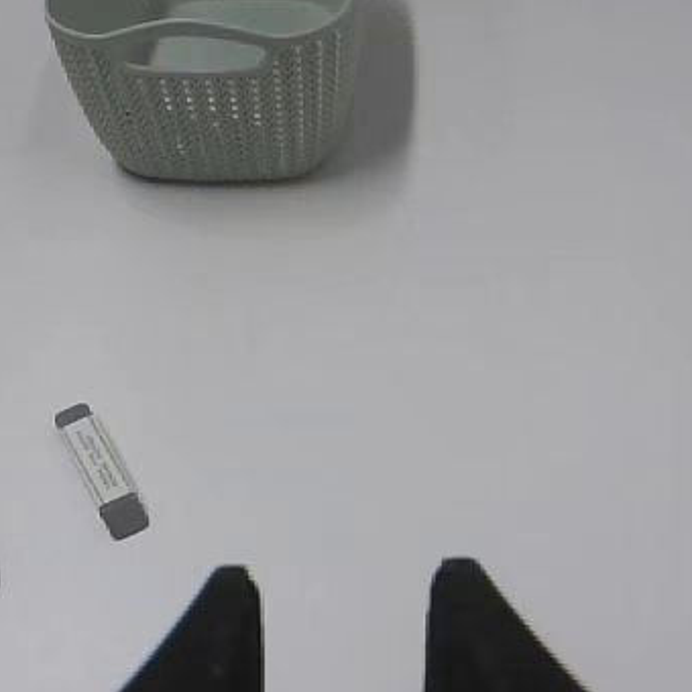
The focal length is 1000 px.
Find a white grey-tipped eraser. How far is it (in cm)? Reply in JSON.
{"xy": [94, 452], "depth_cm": 40.0}
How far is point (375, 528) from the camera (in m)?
0.386
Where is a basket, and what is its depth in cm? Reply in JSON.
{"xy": [206, 80], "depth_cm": 45.8}
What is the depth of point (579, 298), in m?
0.457
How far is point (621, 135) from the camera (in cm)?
52.5
